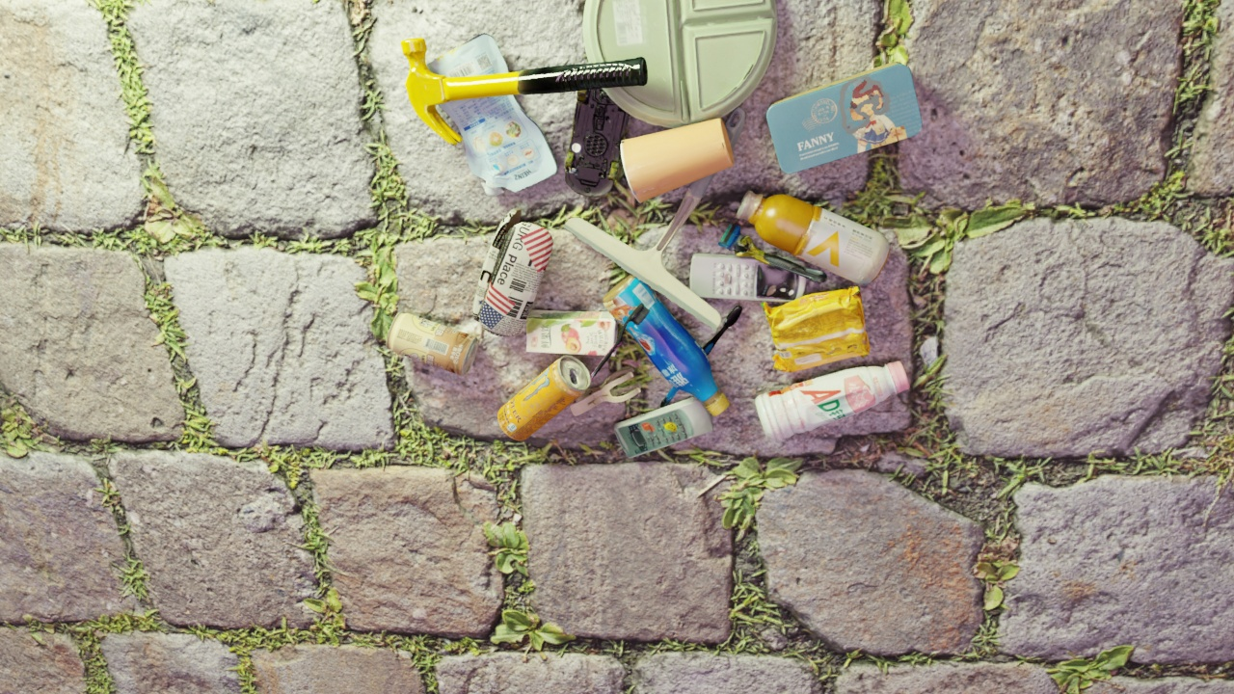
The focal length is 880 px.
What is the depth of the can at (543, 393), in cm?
121.9
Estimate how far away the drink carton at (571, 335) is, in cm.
120.1
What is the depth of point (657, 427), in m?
1.238
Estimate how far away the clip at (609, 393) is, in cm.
123.0
